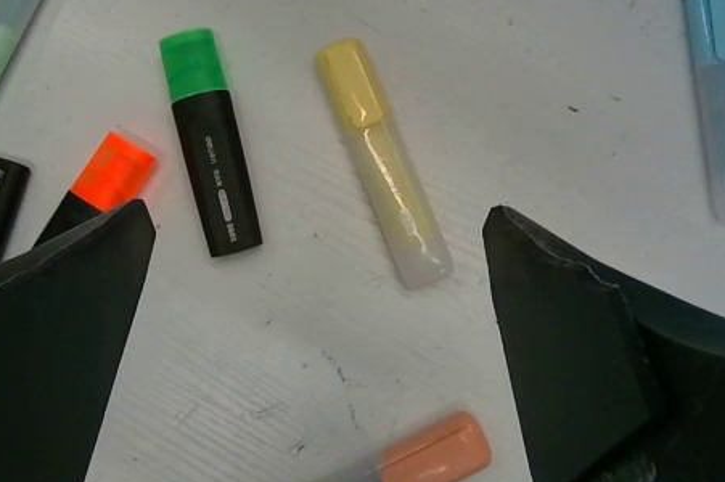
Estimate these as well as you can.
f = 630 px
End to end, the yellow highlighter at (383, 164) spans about 11.6 cm.
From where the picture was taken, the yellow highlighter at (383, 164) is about 27.9 cm away.
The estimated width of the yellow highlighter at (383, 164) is 2.3 cm.
